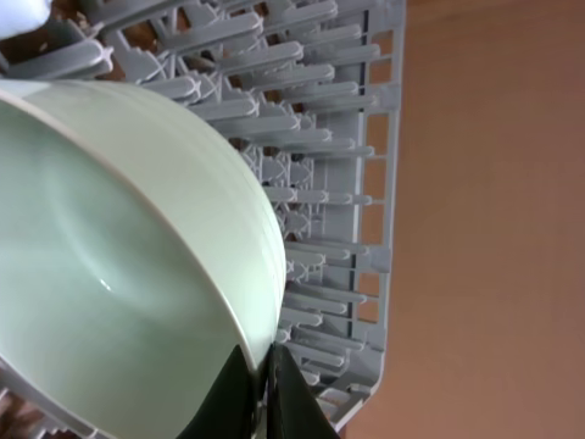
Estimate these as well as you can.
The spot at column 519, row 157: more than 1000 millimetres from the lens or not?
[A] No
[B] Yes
A
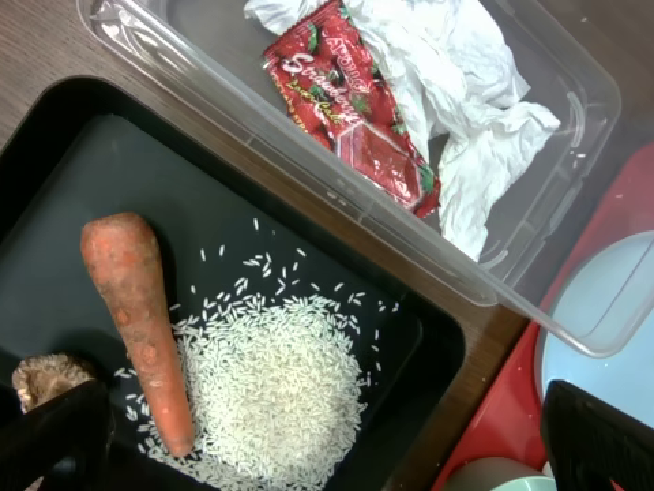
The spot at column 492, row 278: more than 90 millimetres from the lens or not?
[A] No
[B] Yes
B
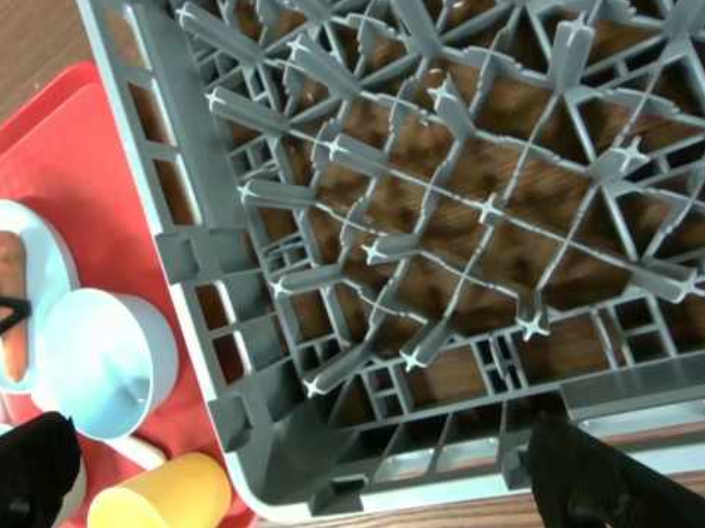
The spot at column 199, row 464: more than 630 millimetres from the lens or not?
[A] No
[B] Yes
A
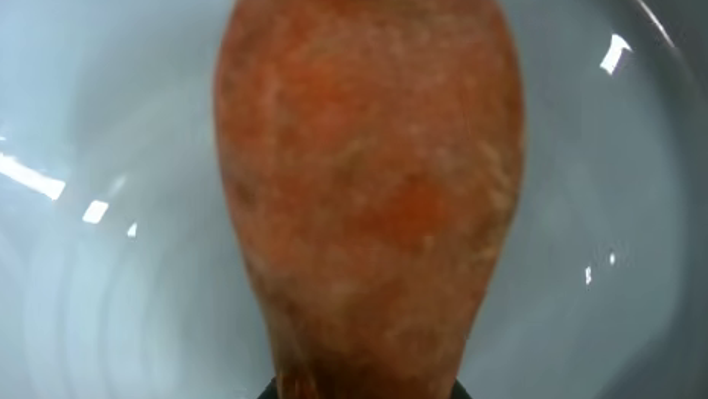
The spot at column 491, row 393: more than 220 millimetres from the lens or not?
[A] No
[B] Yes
A
